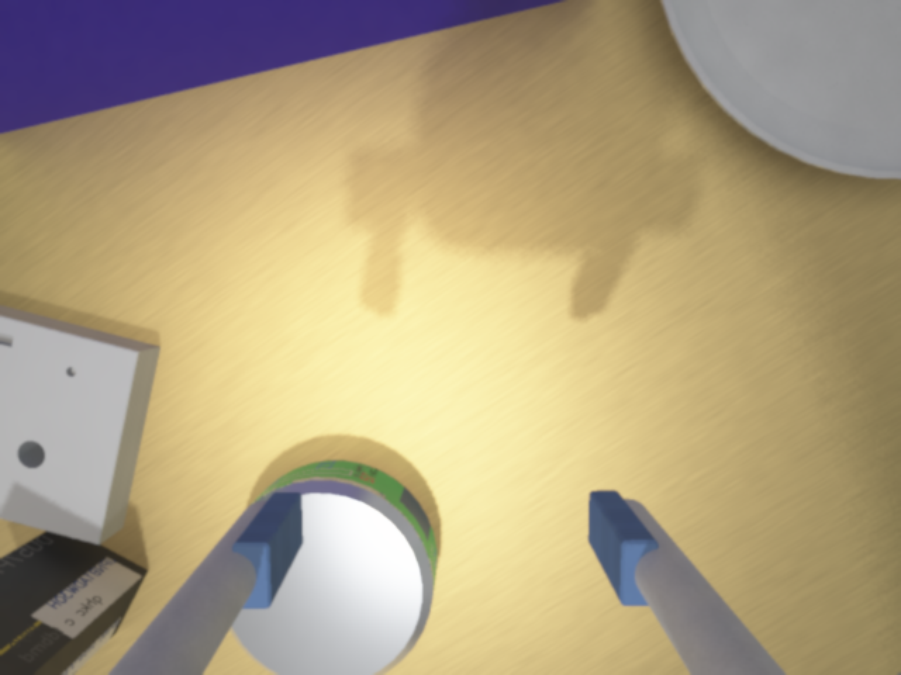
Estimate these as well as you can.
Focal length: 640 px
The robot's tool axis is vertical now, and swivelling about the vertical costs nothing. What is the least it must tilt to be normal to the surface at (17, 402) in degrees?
0 degrees

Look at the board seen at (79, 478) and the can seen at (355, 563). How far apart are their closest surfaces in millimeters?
53 mm

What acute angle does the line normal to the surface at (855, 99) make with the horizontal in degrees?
90 degrees

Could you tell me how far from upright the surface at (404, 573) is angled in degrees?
90 degrees

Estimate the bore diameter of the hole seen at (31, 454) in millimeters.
12 mm

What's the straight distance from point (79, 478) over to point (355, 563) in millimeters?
120 mm

